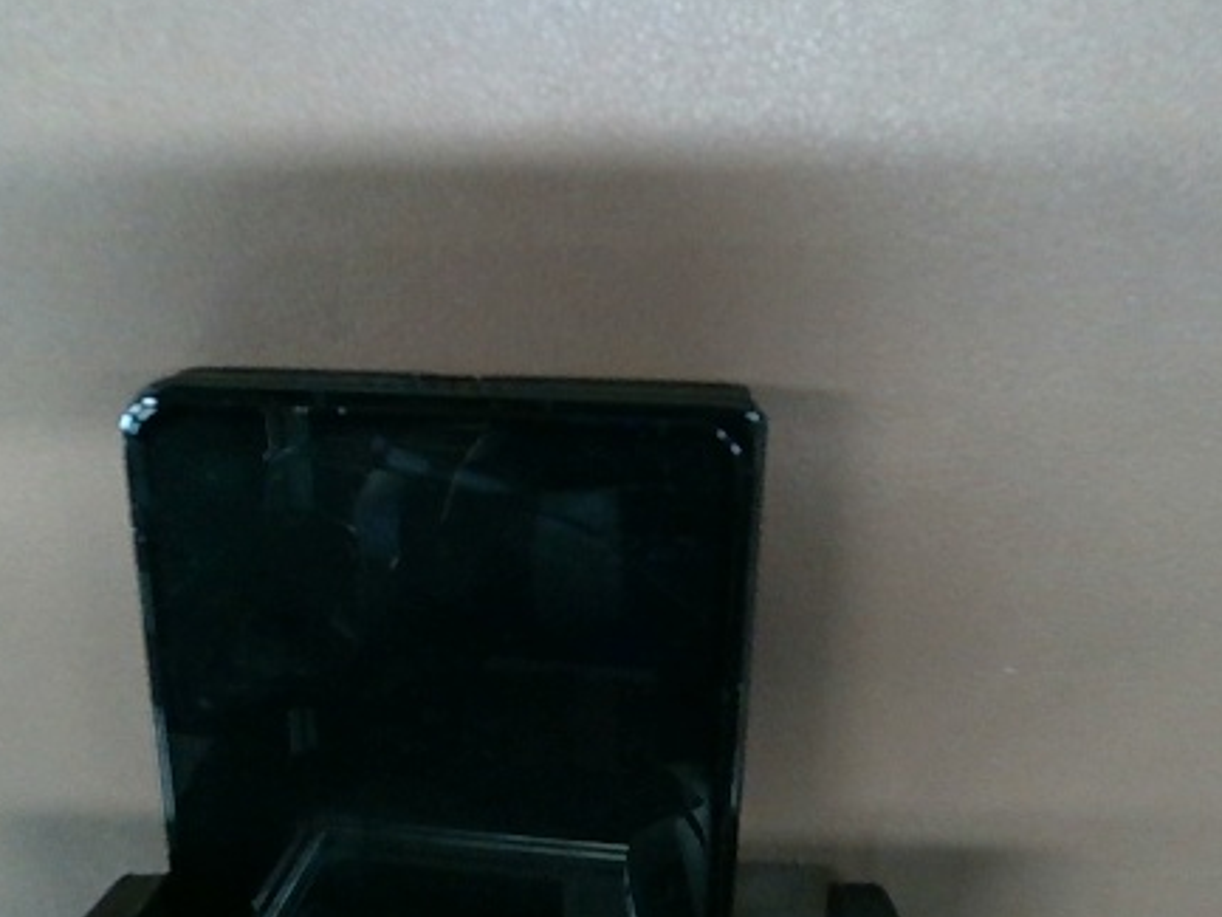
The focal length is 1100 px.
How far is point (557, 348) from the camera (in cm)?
12.3
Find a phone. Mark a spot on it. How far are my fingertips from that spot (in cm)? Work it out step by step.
Where the fingertips would meet: pixel (507, 905), depth ≈ 16.4 cm
Phone: pixel (444, 605), depth ≈ 11.9 cm
Ahead = object depth − fingertip depth = 11.9 − 16.4 = -4.5 cm
Right of the fingertips ≈ -0.4 cm
Down from the fingertips ≈ -5.0 cm
Total distance = √(ahead² + right² + down²) = √((-4.5)² + (-0.4)² + (-5.0)²) = 6.7 cm
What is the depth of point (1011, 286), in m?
0.117
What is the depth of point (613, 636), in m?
0.118
